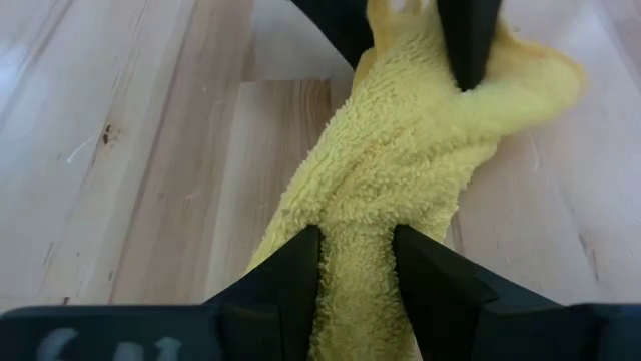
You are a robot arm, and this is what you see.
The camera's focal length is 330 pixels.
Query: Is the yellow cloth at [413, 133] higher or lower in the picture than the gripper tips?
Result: The yellow cloth at [413, 133] is higher in the picture.
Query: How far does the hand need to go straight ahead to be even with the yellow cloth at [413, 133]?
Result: Something like 0.005 meters.
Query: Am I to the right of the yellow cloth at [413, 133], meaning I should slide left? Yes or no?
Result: No
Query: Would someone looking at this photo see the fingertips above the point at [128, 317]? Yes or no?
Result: Yes.
